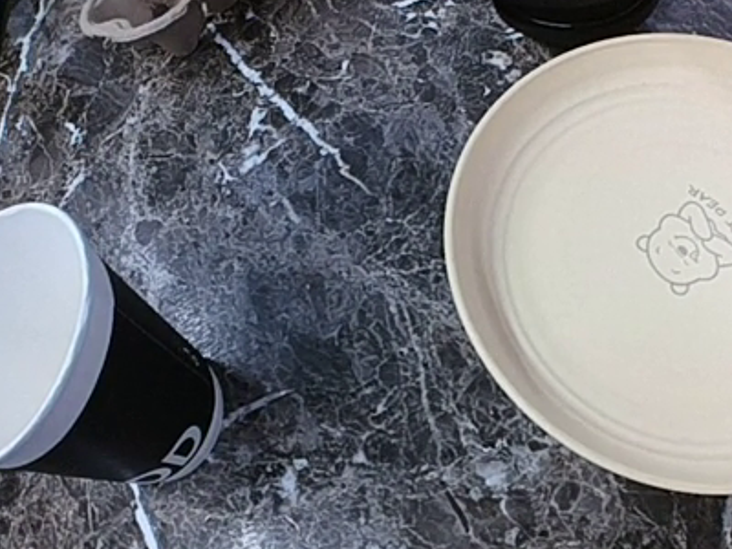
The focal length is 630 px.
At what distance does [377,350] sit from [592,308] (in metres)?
0.086

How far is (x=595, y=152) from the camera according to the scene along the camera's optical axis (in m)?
0.256

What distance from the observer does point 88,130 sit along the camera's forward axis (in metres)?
0.372

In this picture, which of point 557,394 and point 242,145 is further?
point 242,145

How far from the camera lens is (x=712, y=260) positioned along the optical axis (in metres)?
0.223

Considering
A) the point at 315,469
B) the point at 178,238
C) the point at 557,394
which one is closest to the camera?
the point at 557,394

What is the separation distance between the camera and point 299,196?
0.297m

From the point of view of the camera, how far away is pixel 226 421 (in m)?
0.256

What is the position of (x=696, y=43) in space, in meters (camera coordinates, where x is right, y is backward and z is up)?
(0.147, -0.243, 0.107)

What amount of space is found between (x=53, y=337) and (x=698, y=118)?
0.873 feet

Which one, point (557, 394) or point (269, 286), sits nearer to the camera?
point (557, 394)

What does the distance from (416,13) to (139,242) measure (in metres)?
0.196

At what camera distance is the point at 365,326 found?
25.7 centimetres

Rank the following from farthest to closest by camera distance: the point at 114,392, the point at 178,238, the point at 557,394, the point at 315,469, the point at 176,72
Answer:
the point at 176,72
the point at 178,238
the point at 315,469
the point at 557,394
the point at 114,392

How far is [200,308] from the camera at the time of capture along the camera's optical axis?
0.284m

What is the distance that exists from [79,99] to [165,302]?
0.639 ft

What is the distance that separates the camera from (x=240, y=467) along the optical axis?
0.245 meters

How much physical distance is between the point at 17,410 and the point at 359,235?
0.542 ft

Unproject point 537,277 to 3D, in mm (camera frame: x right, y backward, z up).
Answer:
(67, -240, -1)

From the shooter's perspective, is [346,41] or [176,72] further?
[176,72]

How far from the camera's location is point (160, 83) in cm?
37.0

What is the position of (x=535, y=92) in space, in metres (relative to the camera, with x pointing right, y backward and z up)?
(0.072, -0.256, 0.079)

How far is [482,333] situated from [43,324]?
5.62 inches
